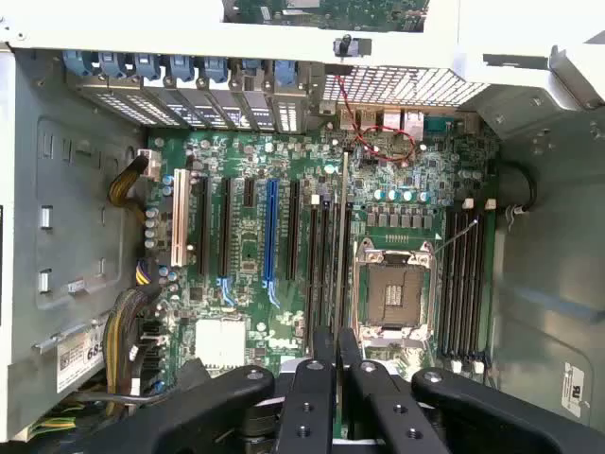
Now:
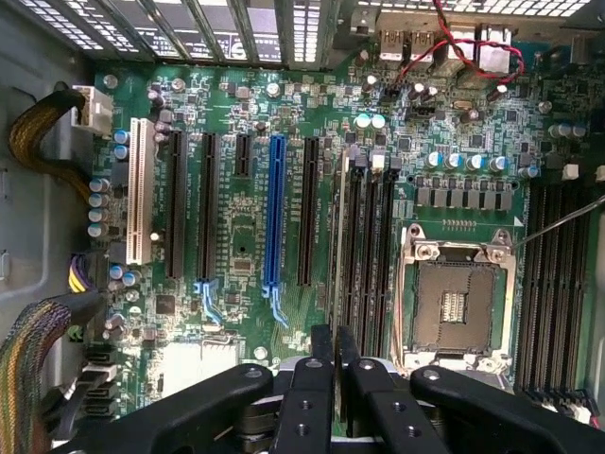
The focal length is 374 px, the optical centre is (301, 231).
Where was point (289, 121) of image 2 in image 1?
[280, 168]
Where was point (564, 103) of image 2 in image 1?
[469, 155]
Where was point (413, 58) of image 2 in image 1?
[362, 128]
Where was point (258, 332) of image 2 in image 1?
[259, 312]
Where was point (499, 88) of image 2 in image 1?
[421, 146]
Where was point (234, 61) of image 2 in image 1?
[242, 128]
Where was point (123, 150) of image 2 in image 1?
[168, 189]
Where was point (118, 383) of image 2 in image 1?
[164, 348]
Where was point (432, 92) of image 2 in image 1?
[376, 149]
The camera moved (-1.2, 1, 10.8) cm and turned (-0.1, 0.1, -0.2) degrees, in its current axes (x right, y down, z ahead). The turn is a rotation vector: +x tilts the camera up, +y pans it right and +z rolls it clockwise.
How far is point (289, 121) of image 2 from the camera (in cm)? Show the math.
In image 1: (280, 168)
Lens distortion: small
Corrected for the turn = (280, 168) rotated by (0.1, -0.1, 0.2) degrees = (280, 167)
Parallax in y = 167 - 121 = 46 px
Pixels from centre = 167 - 231 = -64 px
Depth = (focal length · move down - pixels from centre · move ahead) / parallax = (374 · 1 - (-64) · 10.8) / 46 = (374 - (-691.2)) / 46 = 1065.2 / 46 = 23.2 cm
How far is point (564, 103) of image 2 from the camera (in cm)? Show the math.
In image 1: (469, 155)
Lens distortion: small
Corrected for the turn = (469, 155) rotated by (0.1, -0.1, 0.2) degrees = (469, 155)
Parallax in x = 469 - 564 = -95 px
Pixels from centre = 469 - 301 = 168 px
Depth = (focal length · move right - pixels from centre · move ahead) / parallax = (374 · (-1.2) - 168 · 10.8) / (-95) = (-448.8 - 1814.4) / (-95) = -2263.2 / (-95) = 23.8 cm
